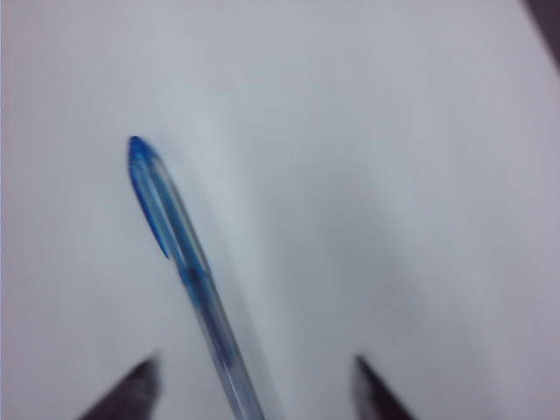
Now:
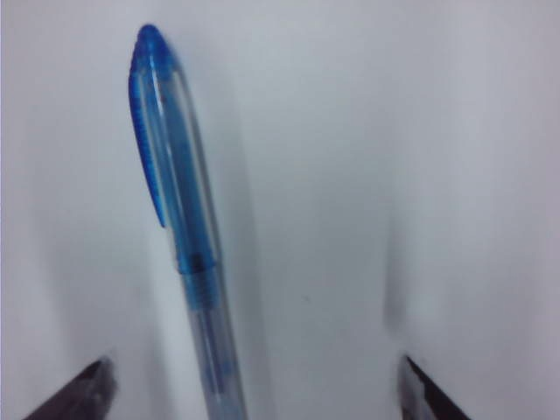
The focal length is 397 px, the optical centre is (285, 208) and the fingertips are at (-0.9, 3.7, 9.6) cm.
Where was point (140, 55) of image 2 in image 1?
[132, 155]
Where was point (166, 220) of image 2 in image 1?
[168, 253]
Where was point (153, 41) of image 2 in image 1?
[138, 144]
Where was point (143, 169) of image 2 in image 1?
[148, 222]
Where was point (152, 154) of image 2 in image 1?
[151, 211]
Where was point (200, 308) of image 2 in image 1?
[202, 306]
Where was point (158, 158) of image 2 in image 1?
[155, 213]
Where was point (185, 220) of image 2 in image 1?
[180, 248]
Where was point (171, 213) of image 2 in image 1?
[170, 247]
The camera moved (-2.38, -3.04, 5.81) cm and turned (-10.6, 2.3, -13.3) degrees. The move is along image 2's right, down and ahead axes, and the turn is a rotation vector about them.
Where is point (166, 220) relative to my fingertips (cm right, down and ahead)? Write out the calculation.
Match in image 1: (168, 253)
Lens distortion: small
Without the rotation = (168, 253) rotated by (10.6, -2.3, 13.3) degrees = (151, 150)
Disparity in y = 150 - 220 = -70 px
Pixels from centre = 150 - 208 = -58 px
Depth = (focal length · move down - pixels from centre · move ahead) / disparity = (397 · (-3.04) - (-58) · 5.81) / (-70) = (-1206.88 - (-336.98)) / (-70) = -869.9 / (-70) = 12.4 cm
Right of the camera = (x - centre x) · depth / focal length = (166 - 285) · 12.4 / 397 = -3.7 cm
Down from the camera = (y - centre y) · depth / focal length = (220 - 208) · 12.4 / 397 = 0.4 cm
Offset = (right, down, depth) - fingertips = (-3.7, 0.4, 12.4) - (-0.9, 3.7, 9.6) = (-2.8, -3.3, 2.8) cm
Would closing now pinch that exact spot? no
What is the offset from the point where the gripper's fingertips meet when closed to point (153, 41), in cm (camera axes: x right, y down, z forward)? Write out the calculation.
Match in image 1: (138, 144)
Lens distortion: small, but the shift is too small to rely on once the turn is undone
Estimated depth ≈ 10.5 cm
Right of the camera = (x - centre x) · depth / focal length = (153 - 285) · 10.5 / 397 = -3.5 cm
Down from the camera = (y - centre y) · depth / focal length = (41 - 208) · 10.5 / 397 = -4.4 cm
Offset = (right, down, depth) - fingertips = (-3.5, -4.4, 10.5) - (-0.9, 3.7, 9.6) = (-2.6, -8.1, 0.9) cm
Would closing now pinch that exact spot? no
